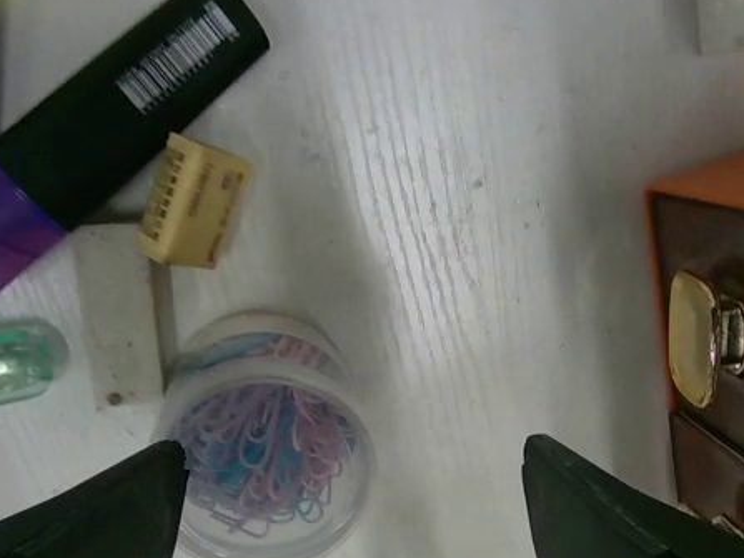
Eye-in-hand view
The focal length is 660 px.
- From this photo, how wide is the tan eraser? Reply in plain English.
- Approximately 2.2 cm.
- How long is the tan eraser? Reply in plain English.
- Probably 3.2 cm.
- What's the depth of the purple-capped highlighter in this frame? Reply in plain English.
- Maybe 16.2 cm.
